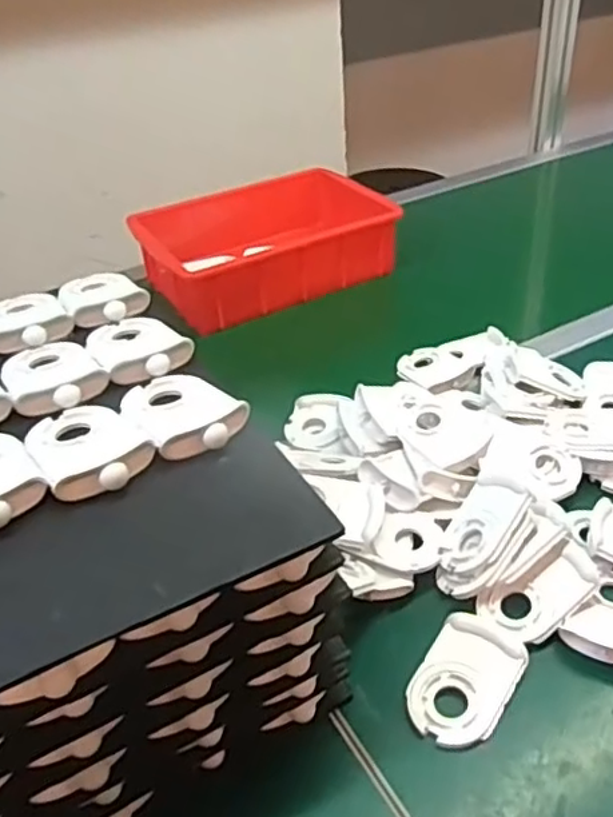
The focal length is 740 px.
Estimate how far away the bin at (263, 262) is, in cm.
99.6
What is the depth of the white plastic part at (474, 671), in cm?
48.4
